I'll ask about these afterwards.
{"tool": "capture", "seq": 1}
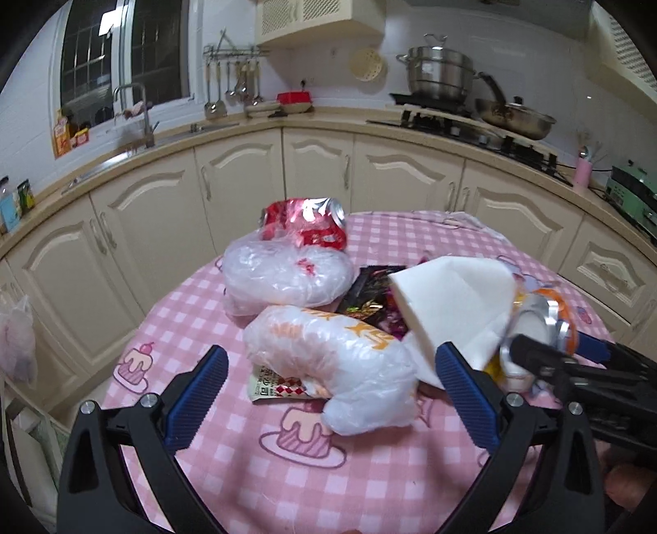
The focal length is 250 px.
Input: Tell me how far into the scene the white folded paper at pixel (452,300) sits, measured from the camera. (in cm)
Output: about 15.6 centimetres
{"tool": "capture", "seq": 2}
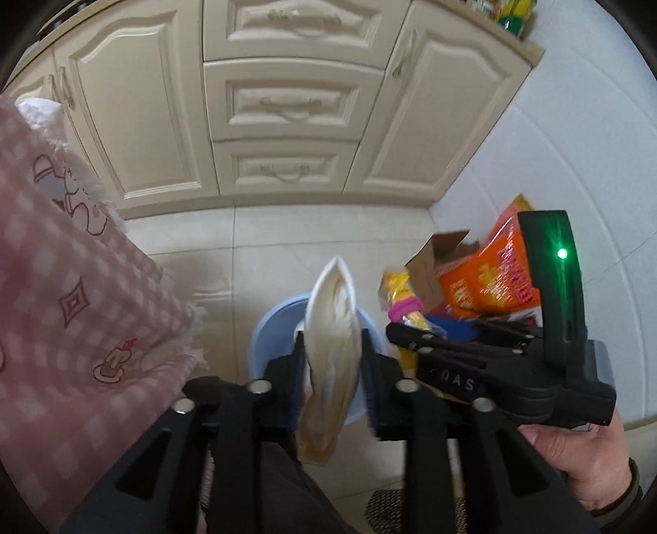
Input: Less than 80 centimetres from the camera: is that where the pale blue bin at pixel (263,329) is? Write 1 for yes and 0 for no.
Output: 1
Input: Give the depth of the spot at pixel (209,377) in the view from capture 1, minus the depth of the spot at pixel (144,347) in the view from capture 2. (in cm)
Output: -7.9 centimetres
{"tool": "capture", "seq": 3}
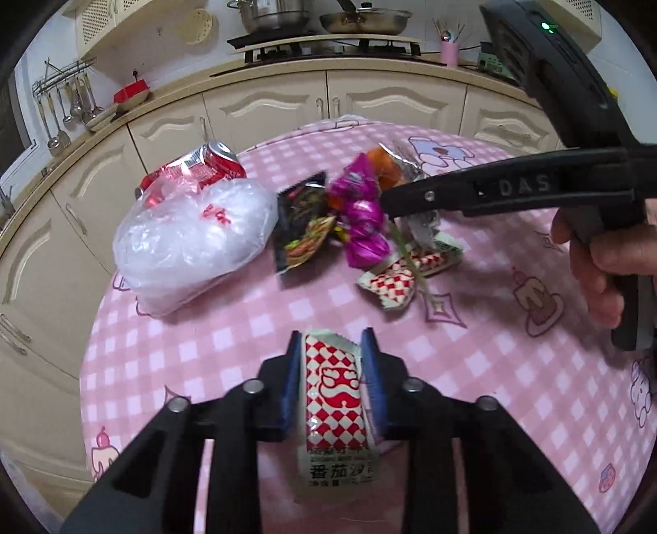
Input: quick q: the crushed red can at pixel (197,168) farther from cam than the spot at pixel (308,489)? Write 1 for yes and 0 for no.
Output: 1
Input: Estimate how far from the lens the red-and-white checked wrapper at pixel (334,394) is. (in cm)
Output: about 9.8 centimetres
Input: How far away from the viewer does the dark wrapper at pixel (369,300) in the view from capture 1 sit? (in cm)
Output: about 21.3 centimetres
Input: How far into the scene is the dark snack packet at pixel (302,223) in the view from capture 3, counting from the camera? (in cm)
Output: about 16.1 centimetres
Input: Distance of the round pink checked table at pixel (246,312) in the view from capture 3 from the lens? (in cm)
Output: about 14.2 centimetres
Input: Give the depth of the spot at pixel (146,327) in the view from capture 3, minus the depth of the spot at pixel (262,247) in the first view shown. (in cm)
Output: -7.7 centimetres
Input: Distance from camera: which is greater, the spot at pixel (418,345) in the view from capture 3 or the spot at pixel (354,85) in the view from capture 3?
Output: the spot at pixel (354,85) in the view from capture 3
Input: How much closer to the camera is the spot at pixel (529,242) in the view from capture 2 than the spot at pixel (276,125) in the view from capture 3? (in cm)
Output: 59.0 centimetres
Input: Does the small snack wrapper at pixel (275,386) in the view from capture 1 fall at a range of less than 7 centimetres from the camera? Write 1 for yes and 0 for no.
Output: 0
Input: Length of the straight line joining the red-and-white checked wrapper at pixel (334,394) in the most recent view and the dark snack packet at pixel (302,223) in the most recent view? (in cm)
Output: about 10.6 centimetres
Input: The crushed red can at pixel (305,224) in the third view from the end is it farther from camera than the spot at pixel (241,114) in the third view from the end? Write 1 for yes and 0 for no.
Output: 0
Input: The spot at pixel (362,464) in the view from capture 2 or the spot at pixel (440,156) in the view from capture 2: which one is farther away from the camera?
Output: the spot at pixel (440,156) in the view from capture 2
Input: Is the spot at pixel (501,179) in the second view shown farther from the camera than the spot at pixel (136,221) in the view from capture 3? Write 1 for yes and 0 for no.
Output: 1
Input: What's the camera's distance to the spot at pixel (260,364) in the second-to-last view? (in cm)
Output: about 44.0 centimetres
